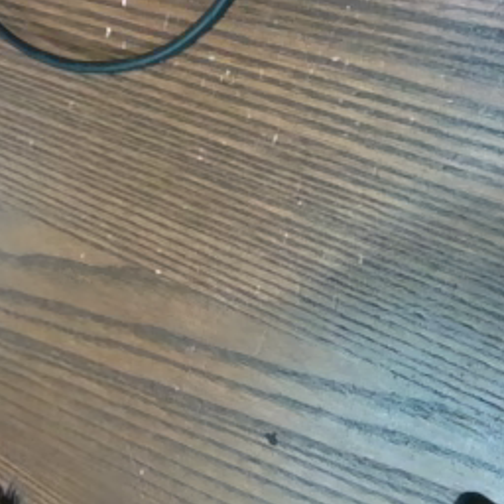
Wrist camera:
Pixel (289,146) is 0.000 meters above the tabletop.
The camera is 0.153 meters above the tabletop.
